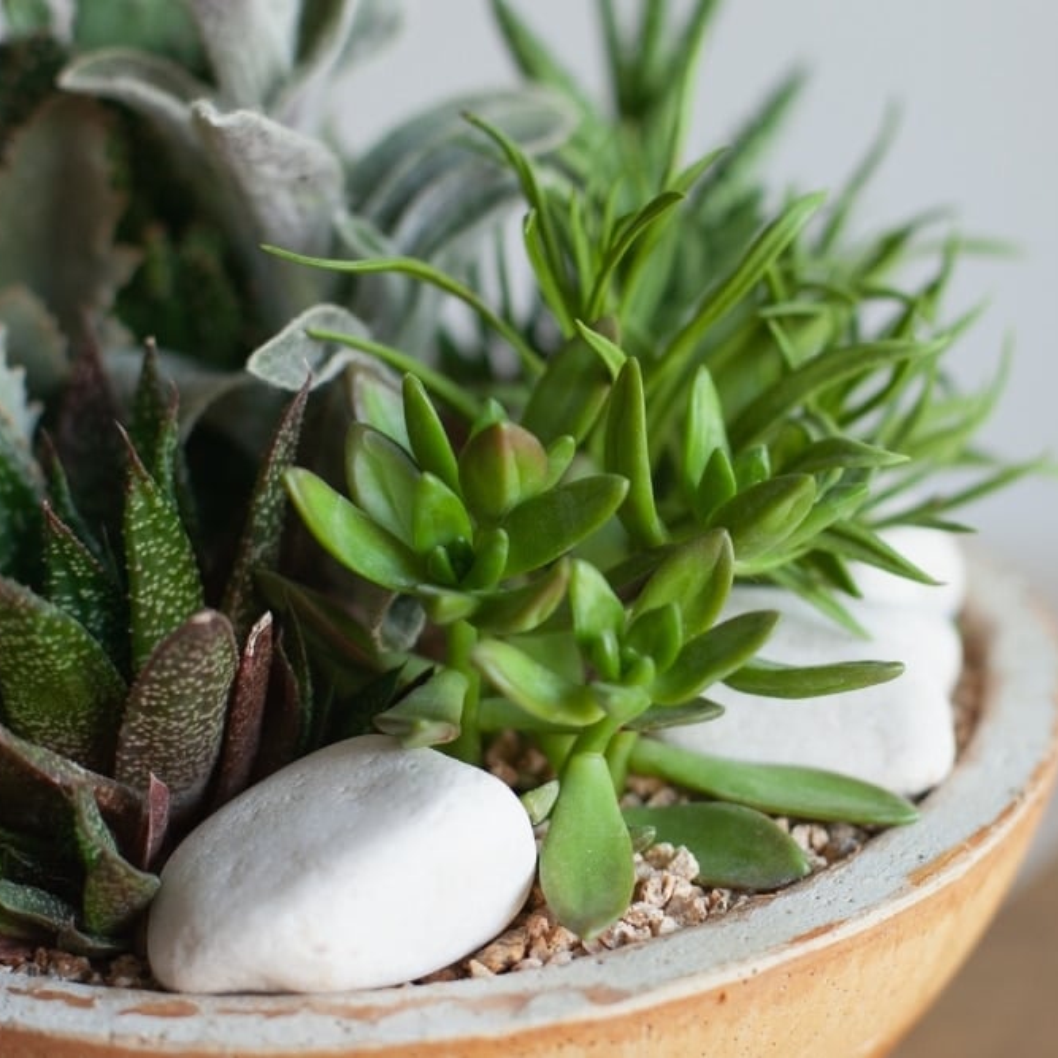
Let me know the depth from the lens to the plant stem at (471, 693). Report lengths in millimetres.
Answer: The plant stem at (471, 693) sits about 367 millimetres away.
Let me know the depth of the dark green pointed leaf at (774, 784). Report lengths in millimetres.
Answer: Roughly 382 millimetres from the viewpoint.
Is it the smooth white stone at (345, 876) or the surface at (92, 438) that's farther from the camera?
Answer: The surface at (92, 438) is further.
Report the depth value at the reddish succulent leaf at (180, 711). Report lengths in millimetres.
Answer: The camera is 351 millimetres from the reddish succulent leaf at (180, 711).
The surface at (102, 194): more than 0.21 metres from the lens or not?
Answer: Yep
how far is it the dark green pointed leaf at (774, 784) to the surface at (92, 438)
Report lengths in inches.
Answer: I'd say 4.7 inches.
